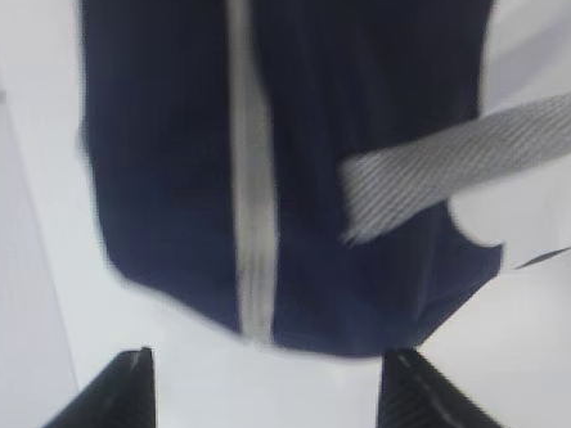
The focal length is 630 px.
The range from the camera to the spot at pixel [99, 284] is 18 inches.
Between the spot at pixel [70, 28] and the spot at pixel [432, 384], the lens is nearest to the spot at pixel [432, 384].
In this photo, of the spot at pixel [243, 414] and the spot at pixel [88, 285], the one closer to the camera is the spot at pixel [243, 414].
